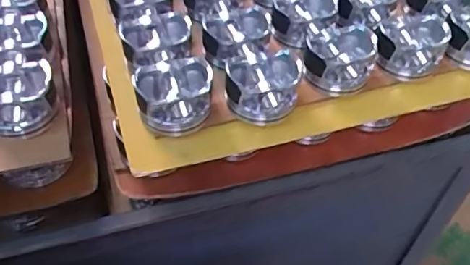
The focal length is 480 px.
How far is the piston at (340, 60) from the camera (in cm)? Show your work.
Opposite edges: (303, 56), (377, 56)
True size ≈ 9.0 cm
Size in pixels = 377 − 303 = 74 px
Depth = focal length × true size ÷ size in pixels = 480 × 9.0 ÷ 74 = 58.4 cm
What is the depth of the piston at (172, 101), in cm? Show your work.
Opposite edges: (132, 83), (212, 83)
True size ≈ 8.9 cm
Size in pixels = 212 − 132 = 80 px
Depth = focal length × true size ÷ size in pixels = 480 × 8.9 ÷ 80 = 53.4 cm
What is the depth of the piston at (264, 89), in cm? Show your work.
Opposite edges: (255, 45), (255, 125)
True size ≈ 8.9 cm
Size in pixels = 125 − 45 = 80 px
Depth = focal length × true size ÷ size in pixels = 480 × 8.9 ÷ 80 = 53.4 cm
